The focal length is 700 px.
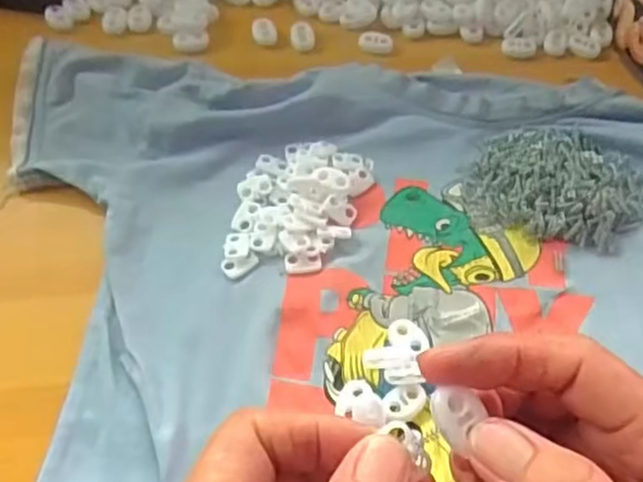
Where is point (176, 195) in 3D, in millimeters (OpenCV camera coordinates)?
(-77, -25, 380)

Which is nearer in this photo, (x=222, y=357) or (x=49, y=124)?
(x=222, y=357)

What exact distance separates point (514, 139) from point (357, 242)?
11.4cm

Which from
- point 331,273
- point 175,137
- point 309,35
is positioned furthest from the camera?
point 309,35

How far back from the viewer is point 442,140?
1.331 ft

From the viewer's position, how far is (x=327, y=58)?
0.451 metres

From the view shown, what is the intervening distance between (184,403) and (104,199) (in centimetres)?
12.2

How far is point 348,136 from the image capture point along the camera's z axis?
0.404 metres

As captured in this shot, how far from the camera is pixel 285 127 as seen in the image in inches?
15.72

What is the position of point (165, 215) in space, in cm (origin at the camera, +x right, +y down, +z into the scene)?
(-8.2, -1.3, 37.2)

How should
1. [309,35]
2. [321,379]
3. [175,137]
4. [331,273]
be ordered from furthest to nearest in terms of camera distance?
1. [309,35]
2. [175,137]
3. [331,273]
4. [321,379]

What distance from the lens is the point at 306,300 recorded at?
34.5 centimetres

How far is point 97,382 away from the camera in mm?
320

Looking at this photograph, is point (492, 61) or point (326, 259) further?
point (492, 61)

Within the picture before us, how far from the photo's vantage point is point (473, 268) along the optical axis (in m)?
0.359

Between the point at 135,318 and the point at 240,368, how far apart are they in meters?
0.057

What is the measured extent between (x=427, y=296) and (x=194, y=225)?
0.127m

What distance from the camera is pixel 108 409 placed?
31.4 centimetres

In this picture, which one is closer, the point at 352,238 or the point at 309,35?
the point at 352,238

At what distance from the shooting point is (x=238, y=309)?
1.126 feet

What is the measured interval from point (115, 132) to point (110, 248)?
3.26 inches

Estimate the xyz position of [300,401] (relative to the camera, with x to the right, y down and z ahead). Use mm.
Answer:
(-9, 72, 315)

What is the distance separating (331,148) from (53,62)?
0.589 ft
